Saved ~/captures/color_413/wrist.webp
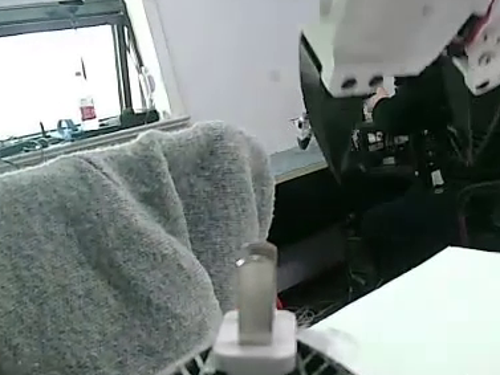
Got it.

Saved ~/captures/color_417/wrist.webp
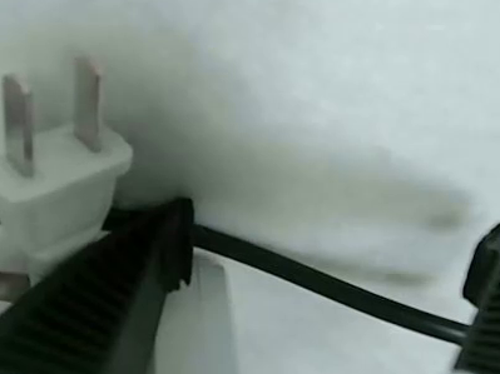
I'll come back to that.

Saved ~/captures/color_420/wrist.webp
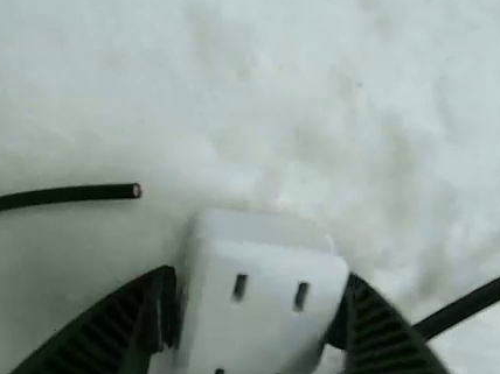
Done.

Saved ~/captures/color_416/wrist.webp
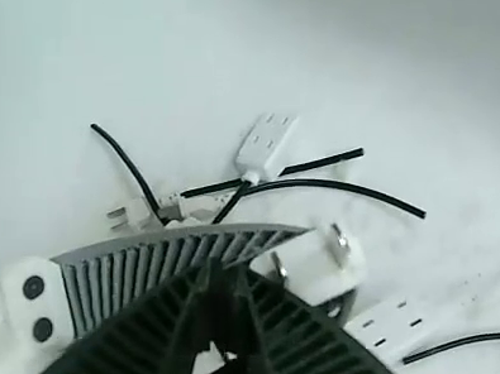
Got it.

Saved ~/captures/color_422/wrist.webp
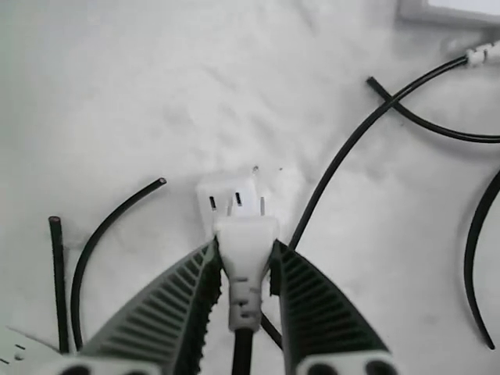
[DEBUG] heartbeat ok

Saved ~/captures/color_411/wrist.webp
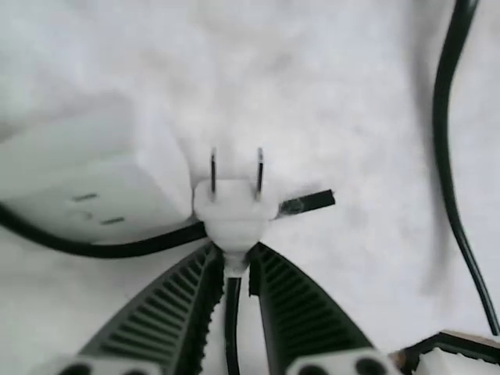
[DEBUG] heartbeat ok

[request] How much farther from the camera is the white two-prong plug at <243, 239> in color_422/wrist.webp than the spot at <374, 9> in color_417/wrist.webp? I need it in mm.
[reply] 35
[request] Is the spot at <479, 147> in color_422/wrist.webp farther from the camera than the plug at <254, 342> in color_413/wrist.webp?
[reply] yes
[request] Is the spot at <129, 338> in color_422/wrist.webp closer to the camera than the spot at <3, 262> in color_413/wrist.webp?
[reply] yes
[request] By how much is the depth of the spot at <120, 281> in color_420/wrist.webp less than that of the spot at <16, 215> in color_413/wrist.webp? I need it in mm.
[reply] 253
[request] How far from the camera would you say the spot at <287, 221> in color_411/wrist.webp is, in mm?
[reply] 131
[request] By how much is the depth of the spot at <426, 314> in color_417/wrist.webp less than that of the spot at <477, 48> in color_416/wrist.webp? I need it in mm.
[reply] 227
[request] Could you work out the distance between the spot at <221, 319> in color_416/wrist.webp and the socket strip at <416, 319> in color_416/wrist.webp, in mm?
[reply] 211
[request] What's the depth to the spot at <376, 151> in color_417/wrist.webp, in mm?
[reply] 115
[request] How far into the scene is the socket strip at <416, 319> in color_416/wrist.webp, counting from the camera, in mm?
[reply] 309
